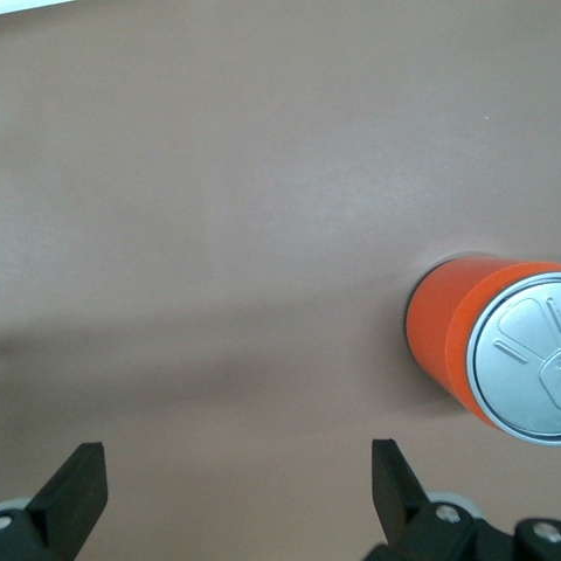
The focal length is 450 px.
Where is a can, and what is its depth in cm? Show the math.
Pixel: (530, 341)
Opposite edges: (515, 436), (531, 262)
Apparent size = sqrt((531 - 515)^2 + (436 - 262)^2) = 175 px
True size: about 16.8 cm
Distance = focal length * true size / apparent size = 450 * 16.8 / 175 = 43.2 cm
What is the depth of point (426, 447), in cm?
63.8
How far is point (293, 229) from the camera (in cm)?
62.7
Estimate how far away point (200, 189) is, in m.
0.631
